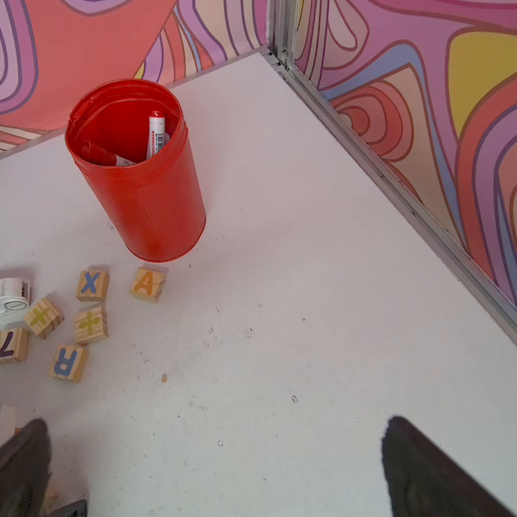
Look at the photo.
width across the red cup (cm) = 9.7
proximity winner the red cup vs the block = red cup
